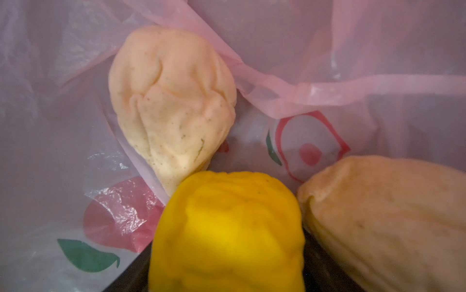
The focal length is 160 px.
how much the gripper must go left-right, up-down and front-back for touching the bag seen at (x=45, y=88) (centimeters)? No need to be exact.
left 18; up 6; forward 10
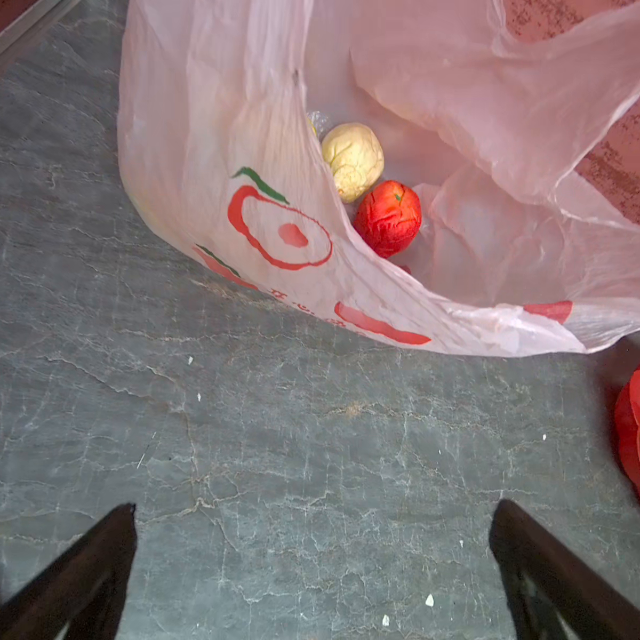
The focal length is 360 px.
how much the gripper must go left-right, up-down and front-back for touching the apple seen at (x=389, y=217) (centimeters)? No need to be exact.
right 8; up 1; forward 31
